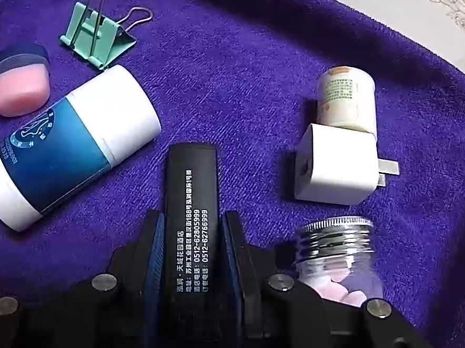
Suppose the image is cut down the middle and the two halves trade places. Would the small white cap at (113, 107) then sit in the right-hand half?
A. no
B. yes

B.

A person stands in front of the camera, facing it. Which of their hands, left or right, is nearer to the small white cap at (113, 107)?
A. left
B. right

B.

